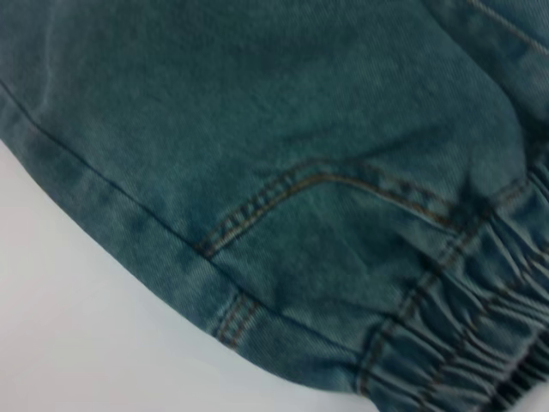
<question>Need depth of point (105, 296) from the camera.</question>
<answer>I'd estimate 23.6 cm.</answer>
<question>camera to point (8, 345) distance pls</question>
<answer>Around 24.4 cm.</answer>
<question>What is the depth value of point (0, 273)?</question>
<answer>Close to 25.0 cm.</answer>
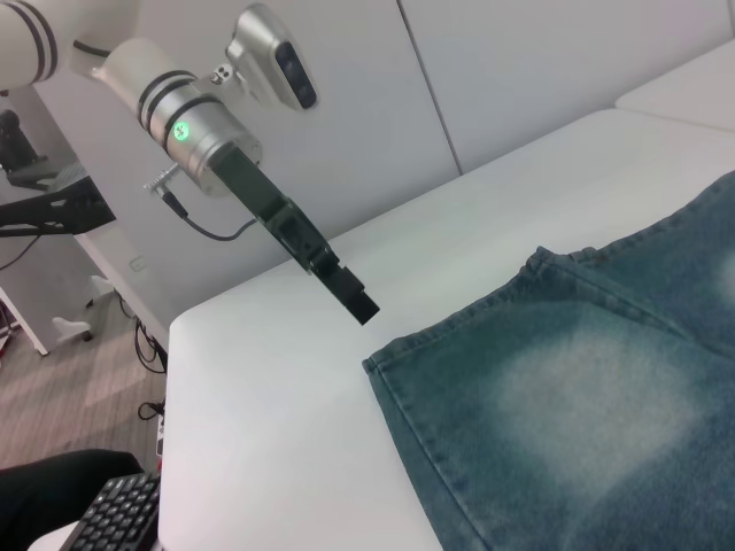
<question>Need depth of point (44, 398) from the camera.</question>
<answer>I'd estimate 299.4 cm.</answer>
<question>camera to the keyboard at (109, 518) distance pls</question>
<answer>Around 61.5 cm.</answer>
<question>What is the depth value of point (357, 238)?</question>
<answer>Close to 81.0 cm.</answer>
